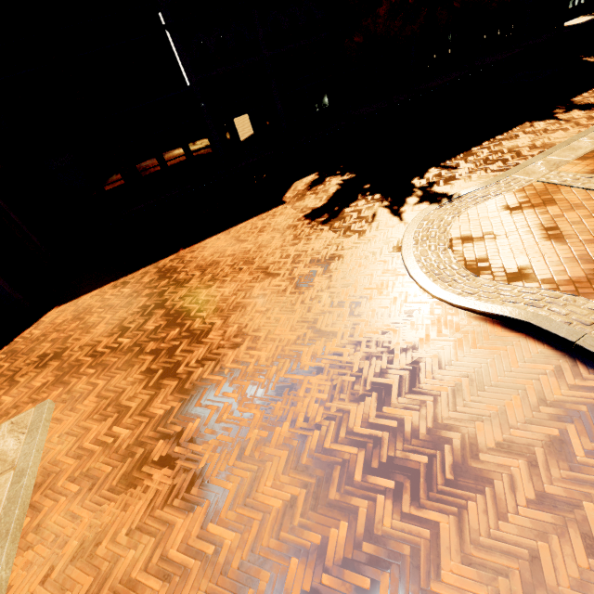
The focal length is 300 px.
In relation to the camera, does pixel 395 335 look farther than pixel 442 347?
Yes

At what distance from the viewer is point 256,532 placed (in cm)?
322

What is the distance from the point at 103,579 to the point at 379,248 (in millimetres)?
6796

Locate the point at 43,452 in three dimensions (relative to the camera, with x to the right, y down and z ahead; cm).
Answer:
(-414, 254, 484)

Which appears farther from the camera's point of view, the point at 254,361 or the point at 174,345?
the point at 174,345

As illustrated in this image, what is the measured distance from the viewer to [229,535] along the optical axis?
10.7 feet

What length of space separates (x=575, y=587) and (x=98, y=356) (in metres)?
7.77

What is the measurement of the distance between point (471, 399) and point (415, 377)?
0.69m

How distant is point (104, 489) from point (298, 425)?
280cm

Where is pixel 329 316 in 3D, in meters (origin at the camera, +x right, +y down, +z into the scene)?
(0.59, 0.37, 5.49)

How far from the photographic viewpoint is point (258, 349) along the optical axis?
5332mm

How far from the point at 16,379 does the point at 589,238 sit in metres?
11.7

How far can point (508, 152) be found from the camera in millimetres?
8844

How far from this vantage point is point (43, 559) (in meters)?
3.59

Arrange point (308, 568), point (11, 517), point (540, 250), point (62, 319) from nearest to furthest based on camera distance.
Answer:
1. point (308, 568)
2. point (11, 517)
3. point (540, 250)
4. point (62, 319)

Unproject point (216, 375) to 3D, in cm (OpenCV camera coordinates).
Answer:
(-138, 135, 512)

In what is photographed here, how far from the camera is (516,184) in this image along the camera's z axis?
7055 mm

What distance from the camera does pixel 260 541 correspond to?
124 inches

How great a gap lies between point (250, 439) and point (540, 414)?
11.6ft

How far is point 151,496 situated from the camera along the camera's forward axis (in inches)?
151

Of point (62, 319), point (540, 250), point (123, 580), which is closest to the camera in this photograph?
point (123, 580)

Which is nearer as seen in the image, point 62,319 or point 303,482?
point 303,482

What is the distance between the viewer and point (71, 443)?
4832 mm
